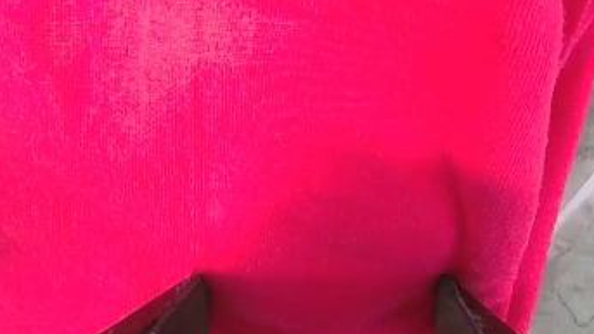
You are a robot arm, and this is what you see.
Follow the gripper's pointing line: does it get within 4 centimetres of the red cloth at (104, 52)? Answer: No
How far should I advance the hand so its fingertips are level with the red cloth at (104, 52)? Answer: 1.0 inches
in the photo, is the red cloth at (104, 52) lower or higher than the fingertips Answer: Higher
